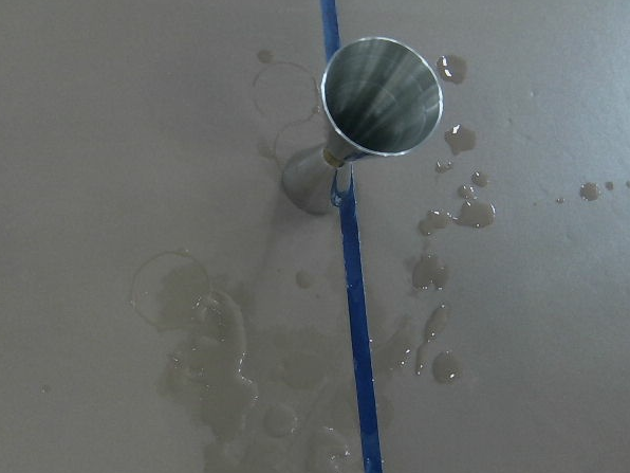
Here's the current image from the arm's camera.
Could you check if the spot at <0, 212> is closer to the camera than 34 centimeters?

yes

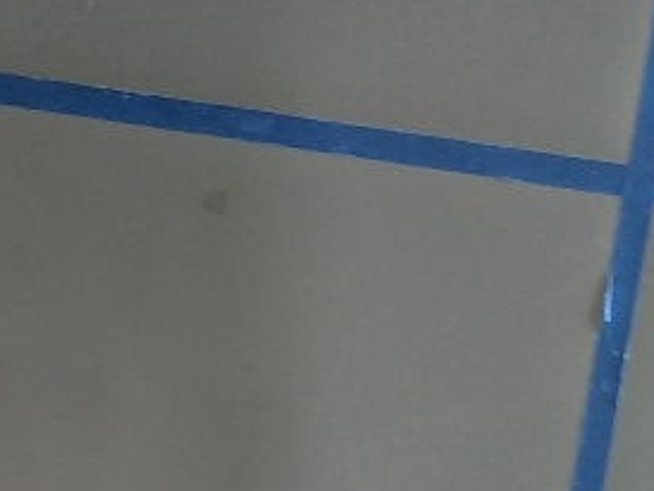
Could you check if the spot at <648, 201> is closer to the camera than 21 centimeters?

no

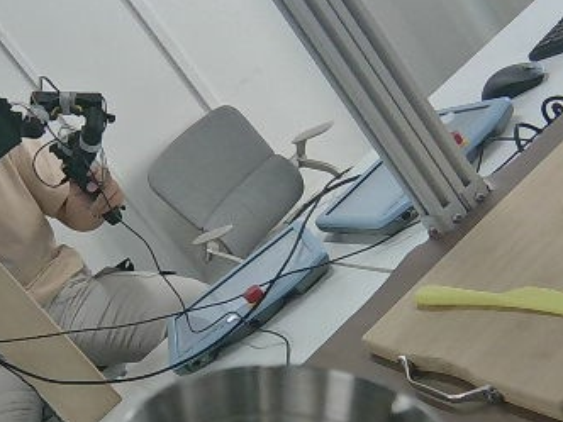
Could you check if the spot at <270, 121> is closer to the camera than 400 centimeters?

yes

